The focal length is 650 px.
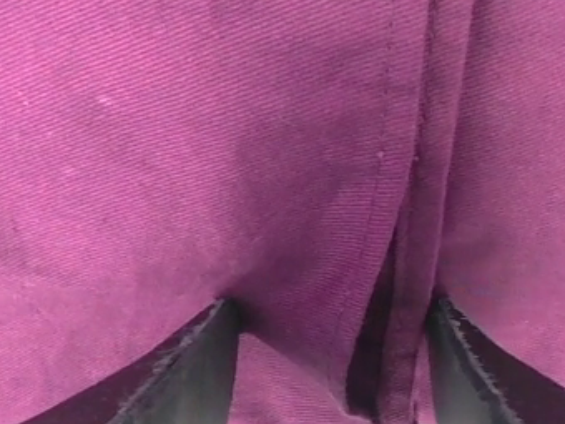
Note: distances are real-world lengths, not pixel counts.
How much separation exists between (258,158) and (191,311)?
0.04 m

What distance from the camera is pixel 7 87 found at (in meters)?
0.12

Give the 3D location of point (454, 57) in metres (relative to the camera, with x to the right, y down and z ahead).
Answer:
(0.028, -0.025, 0.101)

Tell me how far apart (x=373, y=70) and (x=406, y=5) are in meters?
0.01

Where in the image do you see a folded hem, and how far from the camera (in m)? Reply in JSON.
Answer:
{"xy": [401, 295], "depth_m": 0.129}

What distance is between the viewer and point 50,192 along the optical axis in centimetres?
13.1

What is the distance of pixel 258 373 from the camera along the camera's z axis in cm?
15.2

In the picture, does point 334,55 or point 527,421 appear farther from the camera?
point 334,55

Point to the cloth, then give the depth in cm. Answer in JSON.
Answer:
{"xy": [127, 45], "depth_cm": 10.9}

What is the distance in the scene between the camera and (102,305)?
148mm

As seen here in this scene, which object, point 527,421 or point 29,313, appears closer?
point 527,421

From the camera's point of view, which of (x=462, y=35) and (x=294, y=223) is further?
(x=294, y=223)

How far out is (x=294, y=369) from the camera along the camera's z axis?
0.15m

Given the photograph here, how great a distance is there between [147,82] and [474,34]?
5.5 centimetres

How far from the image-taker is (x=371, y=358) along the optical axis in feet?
0.46

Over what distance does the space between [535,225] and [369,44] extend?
0.05 meters

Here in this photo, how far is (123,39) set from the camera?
0.356 feet

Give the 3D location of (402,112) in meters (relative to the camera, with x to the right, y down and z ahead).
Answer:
(0.020, -0.017, 0.106)

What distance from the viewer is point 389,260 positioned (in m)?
0.12
